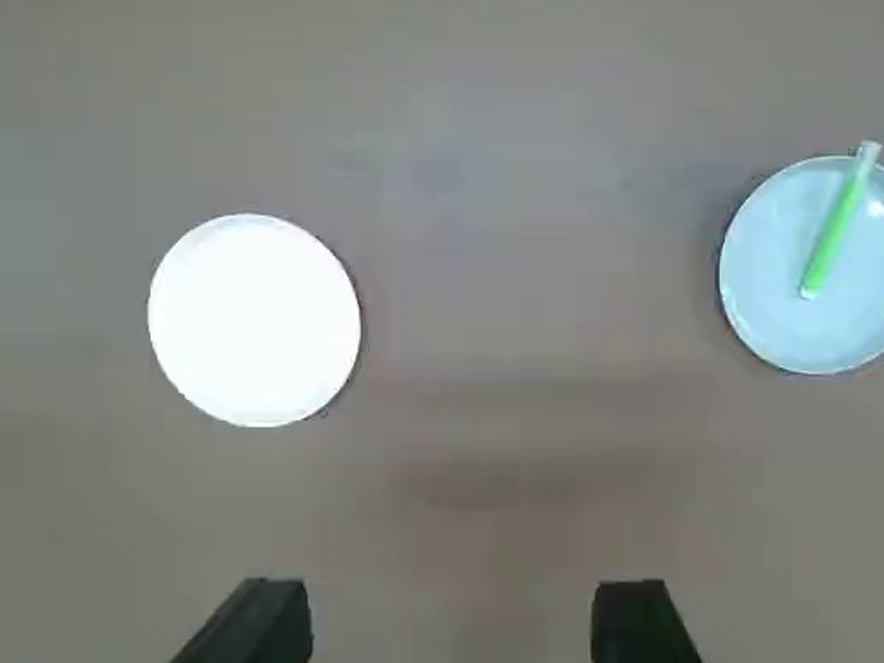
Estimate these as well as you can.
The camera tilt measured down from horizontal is 83 degrees.
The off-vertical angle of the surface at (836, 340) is 82 degrees.
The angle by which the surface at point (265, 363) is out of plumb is 89 degrees.
